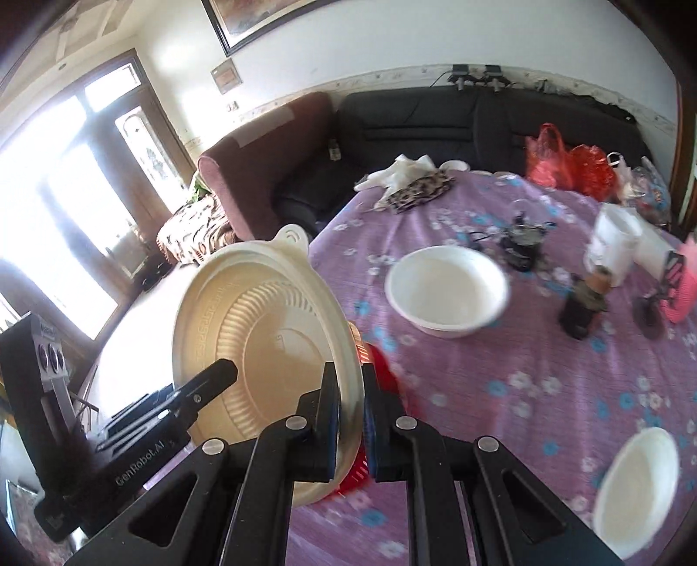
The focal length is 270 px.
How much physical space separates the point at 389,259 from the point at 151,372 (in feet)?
6.247

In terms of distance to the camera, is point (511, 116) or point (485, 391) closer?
point (485, 391)

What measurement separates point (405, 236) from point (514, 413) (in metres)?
0.338

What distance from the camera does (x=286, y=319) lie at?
164 millimetres

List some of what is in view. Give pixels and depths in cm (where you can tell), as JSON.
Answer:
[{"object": "dark bottle", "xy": [584, 301]}, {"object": "white tub", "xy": [614, 244]}, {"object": "white bowl", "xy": [447, 292], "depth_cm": 35.1}, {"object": "black sofa", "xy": [436, 122], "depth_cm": 108.1}]

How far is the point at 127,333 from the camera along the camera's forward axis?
1.932m

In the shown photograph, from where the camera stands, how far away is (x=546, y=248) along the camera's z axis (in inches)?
13.55

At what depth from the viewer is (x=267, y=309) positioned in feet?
0.550

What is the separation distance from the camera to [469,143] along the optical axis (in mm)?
1060

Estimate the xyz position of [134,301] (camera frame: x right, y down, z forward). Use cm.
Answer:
(-229.6, 1.8, 226.9)

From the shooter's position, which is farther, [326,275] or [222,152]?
[222,152]

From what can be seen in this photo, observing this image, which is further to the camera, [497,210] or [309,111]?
[309,111]

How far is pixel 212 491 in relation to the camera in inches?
1.87

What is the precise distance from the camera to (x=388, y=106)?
1.162 meters

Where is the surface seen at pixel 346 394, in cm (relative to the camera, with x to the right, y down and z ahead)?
(0.1, 3.5, 9.5)

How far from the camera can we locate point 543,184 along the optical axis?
0.758 metres

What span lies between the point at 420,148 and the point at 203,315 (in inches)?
55.45

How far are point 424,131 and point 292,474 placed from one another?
58.51 inches
